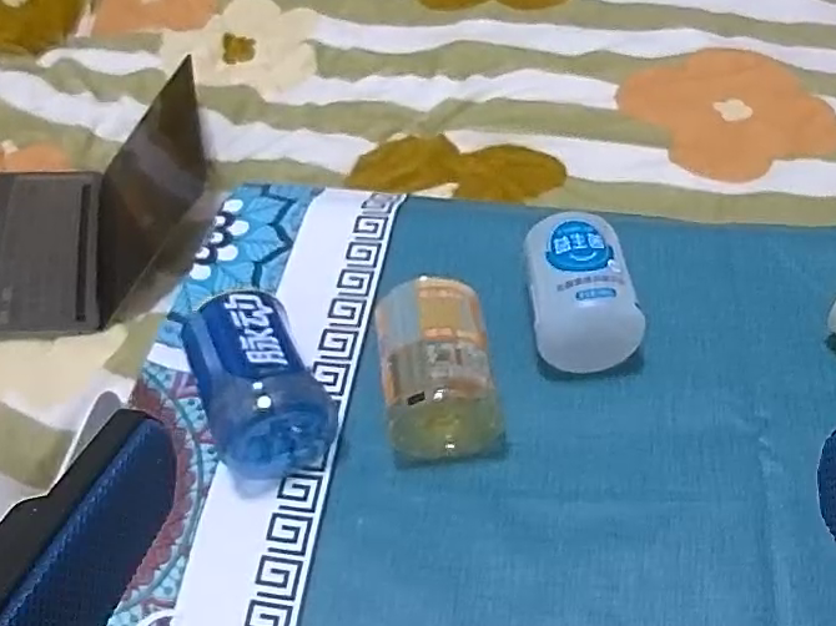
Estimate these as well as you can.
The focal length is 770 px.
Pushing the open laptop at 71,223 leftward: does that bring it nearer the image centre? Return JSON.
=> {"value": "no"}
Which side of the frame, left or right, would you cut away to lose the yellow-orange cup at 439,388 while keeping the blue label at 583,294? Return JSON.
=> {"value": "left"}
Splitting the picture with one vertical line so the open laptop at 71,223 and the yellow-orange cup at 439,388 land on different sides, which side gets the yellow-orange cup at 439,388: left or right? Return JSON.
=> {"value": "right"}
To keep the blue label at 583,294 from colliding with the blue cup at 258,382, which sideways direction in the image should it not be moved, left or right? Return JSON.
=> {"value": "left"}
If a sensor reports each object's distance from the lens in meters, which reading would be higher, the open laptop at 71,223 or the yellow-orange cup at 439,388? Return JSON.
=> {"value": "the open laptop"}
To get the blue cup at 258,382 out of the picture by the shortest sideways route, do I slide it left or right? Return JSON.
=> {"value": "left"}
